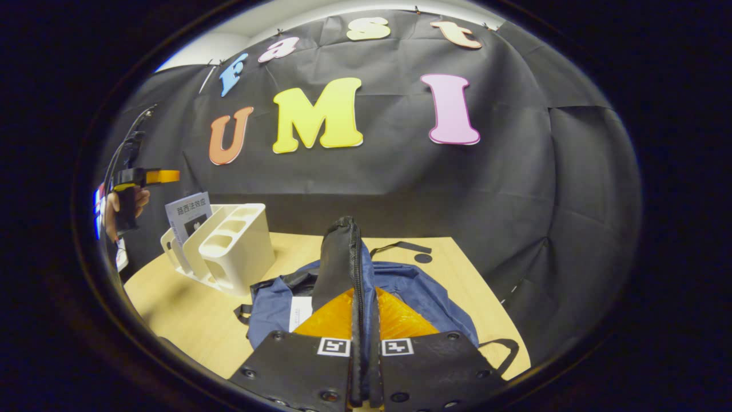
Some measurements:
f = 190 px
Need to know how much deeper the point at x=500, y=162 is than the point at x=325, y=312.
36.9 cm.
what depth is the point at x=406, y=121 at
49.1 cm.
Distance from camera: which is greater, the point at x=325, y=118 or the point at x=318, y=333?
The point at x=325, y=118.
What's the range from the camera to the point at x=396, y=229?
65.5 cm.
How far off is the point at x=413, y=154 from whoever took this picture?
52.3 cm.
